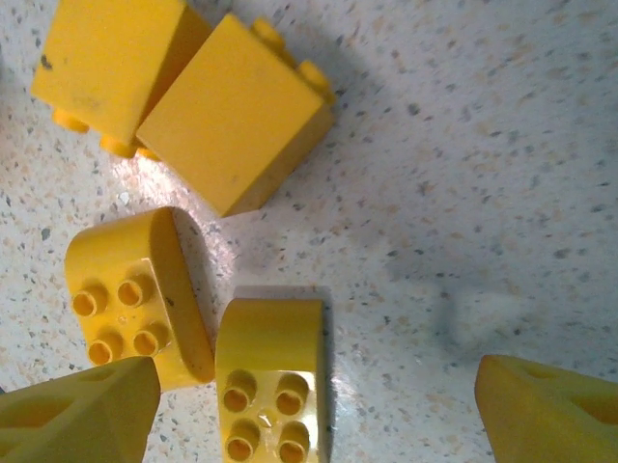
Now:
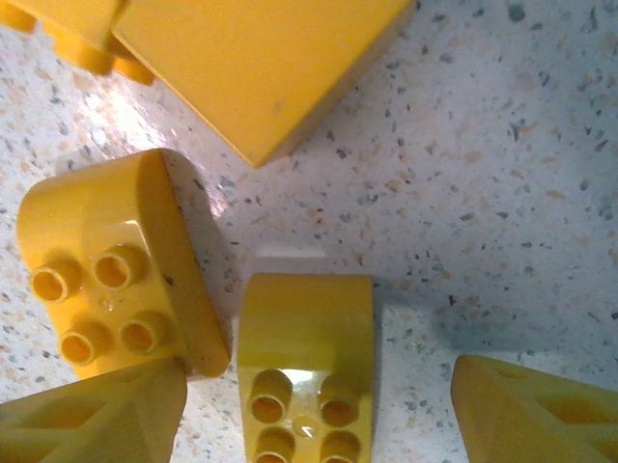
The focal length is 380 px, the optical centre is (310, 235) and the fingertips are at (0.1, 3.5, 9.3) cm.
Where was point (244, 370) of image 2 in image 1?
[220, 370]
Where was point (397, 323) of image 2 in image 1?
[345, 339]
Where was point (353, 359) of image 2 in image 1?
[303, 362]
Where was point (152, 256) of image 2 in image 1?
[158, 283]
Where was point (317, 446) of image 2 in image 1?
[276, 434]
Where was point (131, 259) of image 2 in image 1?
[143, 285]
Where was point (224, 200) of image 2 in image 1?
[212, 242]
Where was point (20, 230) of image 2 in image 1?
[66, 264]
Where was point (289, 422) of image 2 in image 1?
[253, 413]
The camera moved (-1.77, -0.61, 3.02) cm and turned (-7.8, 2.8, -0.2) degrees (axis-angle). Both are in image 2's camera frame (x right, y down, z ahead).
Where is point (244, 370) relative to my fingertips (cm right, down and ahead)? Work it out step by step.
In image 1: (220, 370)
Lens distortion: small
With the camera's turn undone = (220, 370) rotated by (7.8, -2.8, 0.2) degrees = (204, 315)
Parallax in y = 315 - 370 = -55 px
Pixels from centre = 315 - 235 = 80 px
Depth = (focal length * move down - pixels from centre * move ahead) / parallax = (380 * (-0.61) - 80 * 3.02) / (-55) = (-231.8 - 241.6) / (-55) = -473.4 / (-55) = 8.6 cm
Right of the camera = (x - centre x) * depth / focal length = (244 - 310) * 8.6 / 380 = -1.5 cm
Down from the camera = (y - centre y) * depth / focal length = (370 - 235) * 8.6 / 380 = 3.1 cm
From the fingertips = (right, down, depth) - fingertips = (-1.5, 3.1, 8.6) - (0.1, 3.5, 9.3) = (-1.6, -0.4, -0.7) cm
Is that point where the fingertips would close? yes
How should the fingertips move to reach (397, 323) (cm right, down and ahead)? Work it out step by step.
In image 1: (345, 339)
Lens distortion: small
With the camera's turn undone = (345, 339) rotated by (7.8, -2.8, 0.2) degrees = (325, 285)
Parallax in x = 325 - 397 = -72 px
Pixels from centre = 325 - 310 = 15 px
Depth = (focal length * move right - pixels from centre * move ahead) / parallax = (380 * (-1.77) - 15 * 3.02) / (-72) = (-672.6 - 45.3) / (-72) = -717.9 / (-72) = 10.0 cm
Right of the camera = (x - centre x) * depth / focal length = (397 - 310) * 10.0 / 380 = 2.3 cm
Down from the camera = (y - centre y) * depth / focal length = (323 - 235) * 10.0 / 380 = 2.3 cm
From the fingertips = (right, down, depth) - fingertips = (2.3, 2.3, 10.0) - (0.1, 3.5, 9.3) = (2.2, -1.2, 0.7) cm
Is that point where the fingertips would close? maybe
